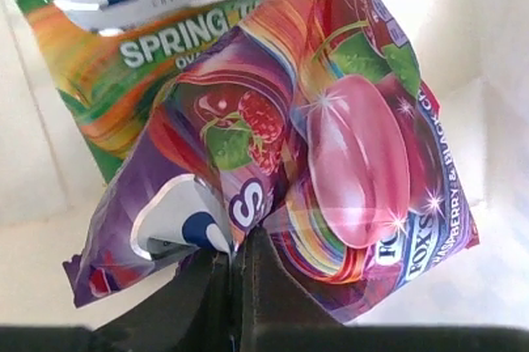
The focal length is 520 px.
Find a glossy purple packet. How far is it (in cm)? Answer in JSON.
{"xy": [338, 168], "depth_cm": 14.3}
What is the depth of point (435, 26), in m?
0.301
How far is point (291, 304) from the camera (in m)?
0.088
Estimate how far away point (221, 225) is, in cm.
12.1
